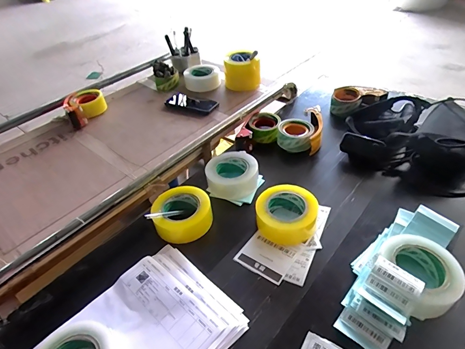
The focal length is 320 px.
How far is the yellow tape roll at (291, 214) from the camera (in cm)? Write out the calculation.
Edge pixels: (255, 210), (318, 210)
Real span ≈ 12.5 cm
Apparent span = 318 − 255 = 63 px
Distance from the camera = focal length × real span / apparent span = 320 × 12.5 / 63 = 63.5 cm
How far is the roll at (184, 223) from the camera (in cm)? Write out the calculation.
Edge pixels: (150, 212), (212, 212)
Real span ≈ 12.3 cm
Apparent span = 212 − 150 = 62 px
Distance from the camera = focal length × real span / apparent span = 320 × 12.3 / 62 = 63.5 cm
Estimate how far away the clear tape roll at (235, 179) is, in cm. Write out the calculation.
Edge pixels: (204, 174), (259, 174)
Real span ≈ 12.1 cm
Apparent span = 259 − 204 = 55 px
Distance from the camera = focal length × real span / apparent span = 320 × 12.1 / 55 = 70.4 cm
